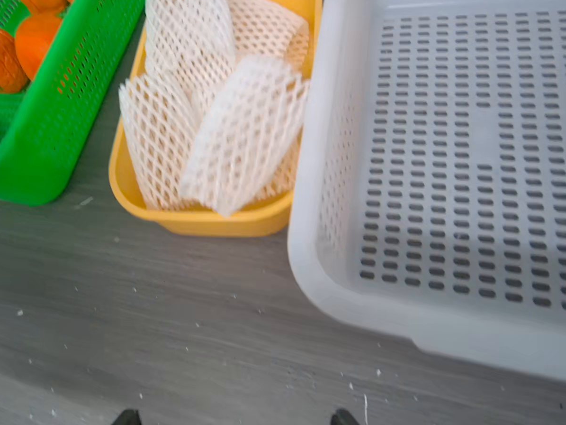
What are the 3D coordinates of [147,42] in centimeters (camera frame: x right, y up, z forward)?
(-12.3, 14.0, 28.3)

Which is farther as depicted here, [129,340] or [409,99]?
[409,99]

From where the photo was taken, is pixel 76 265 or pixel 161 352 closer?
pixel 161 352

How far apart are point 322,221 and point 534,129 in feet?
0.712

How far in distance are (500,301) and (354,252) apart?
100mm

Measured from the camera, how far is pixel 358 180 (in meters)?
0.285

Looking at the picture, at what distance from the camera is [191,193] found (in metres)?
0.217

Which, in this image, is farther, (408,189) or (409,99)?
(409,99)

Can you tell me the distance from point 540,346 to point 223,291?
197 millimetres

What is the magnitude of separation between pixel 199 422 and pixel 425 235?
0.219 meters

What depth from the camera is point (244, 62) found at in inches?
8.51

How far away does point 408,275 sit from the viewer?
0.252 meters

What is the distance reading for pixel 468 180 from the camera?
0.913 ft

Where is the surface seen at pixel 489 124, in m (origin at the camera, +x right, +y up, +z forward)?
(0.167, 0.066, 0.296)

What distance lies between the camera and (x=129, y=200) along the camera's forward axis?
0.236 metres

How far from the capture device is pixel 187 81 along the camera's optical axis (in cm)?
26.2

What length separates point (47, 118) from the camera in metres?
0.263
